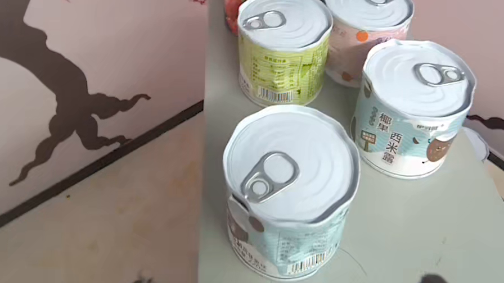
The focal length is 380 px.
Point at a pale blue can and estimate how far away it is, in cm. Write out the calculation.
Location: (289, 191)
Edges: (228, 197), (357, 187)
Size in pixels = √((357 − 228)² + (197 − 187)²) = 129 px
True size ≈ 6.7 cm
Depth = focal length × true size ÷ size in pixels = 380 × 6.7 ÷ 129 = 19.7 cm
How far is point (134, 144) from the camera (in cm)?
73.8
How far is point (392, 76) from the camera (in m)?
0.256
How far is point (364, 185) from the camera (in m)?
0.268
